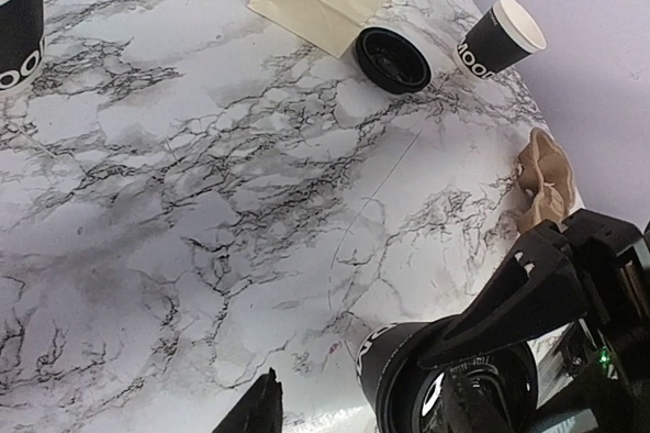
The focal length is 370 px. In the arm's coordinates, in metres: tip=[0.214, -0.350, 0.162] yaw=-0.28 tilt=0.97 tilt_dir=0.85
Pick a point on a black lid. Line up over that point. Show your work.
Black lid: at (391, 62)
Spot straight below the gripper: (236, 365)
Gap right in the image ≈ 0.130 m
Gap up in the image ≈ 0.303 m
Image right, in the arm's axes = (cos(yaw), sin(yaw)) = (cos(-0.28), sin(-0.28)) = (0.961, -0.276)
Image up, in the arm's axes = (-sin(yaw), cos(yaw)) = (0.276, 0.961)
Move = gap right * image right + gap up * image up = 0.130 * (0.961, -0.276) + 0.303 * (0.276, 0.961) = (0.209, 0.255) m
New position = tip + move = (0.214, -0.350) + (0.209, 0.255) = (0.423, -0.095) m
Length of the move = sqrt(0.209^2 + 0.255^2) = 0.330 m
Already lined up (within 0.02 m)? 0.330 >= 0.02, so no
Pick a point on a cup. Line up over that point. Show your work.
Cup: at (506, 34)
Spot straight below the gripper: (236, 365)
Gap right in the image ≈ 0.249 m
Gap up in the image ≈ 0.353 m
Image right, in the arm's axes = (cos(yaw), sin(yaw)) = (cos(-0.28), sin(-0.28)) = (0.961, -0.276)
Image up, in the arm's axes = (-sin(yaw), cos(yaw)) = (0.276, 0.961)
Move = gap right * image right + gap up * image up = 0.249 * (0.961, -0.276) + 0.353 * (0.276, 0.961) = (0.337, 0.271) m
New position = tip + move = (0.214, -0.350) + (0.337, 0.271) = (0.551, -0.079) m
Length of the move = sqrt(0.337^2 + 0.271^2) = 0.432 m
Already lined up (within 0.02 m)? 0.432 >= 0.02, so no
